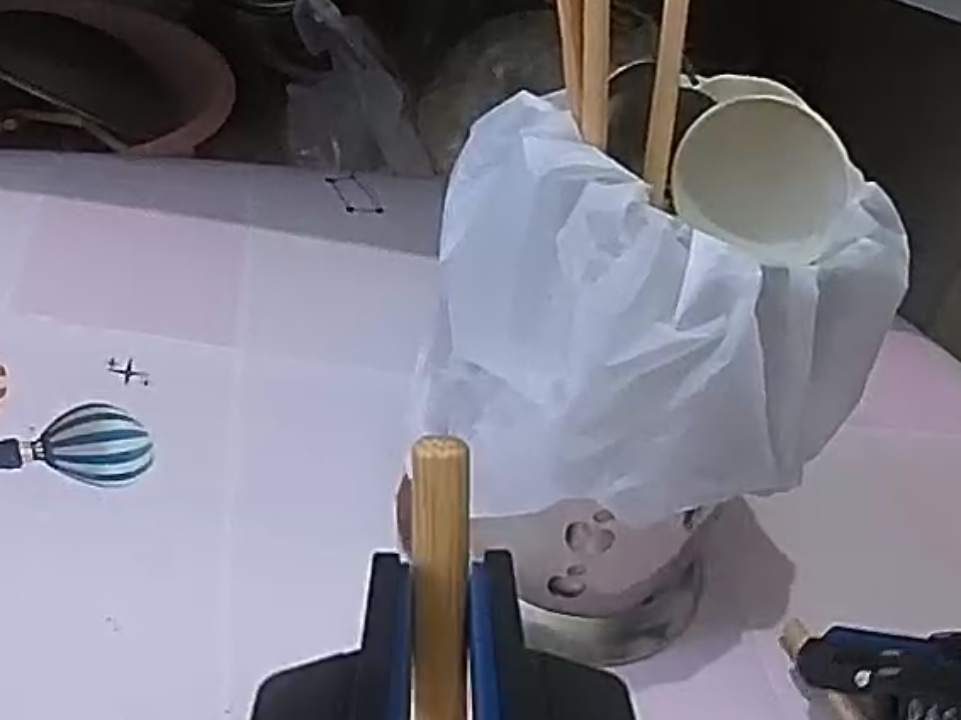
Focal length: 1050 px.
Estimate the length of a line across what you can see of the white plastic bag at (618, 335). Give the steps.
Actual size ~ 12.9 cm
Opposite edges: (439, 287), (857, 400)
Apparent size = sqrt((857 - 439)**2 + (400 - 287)**2) = 433 px
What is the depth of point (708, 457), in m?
0.272
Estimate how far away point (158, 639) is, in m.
0.312
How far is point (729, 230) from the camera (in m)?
0.318
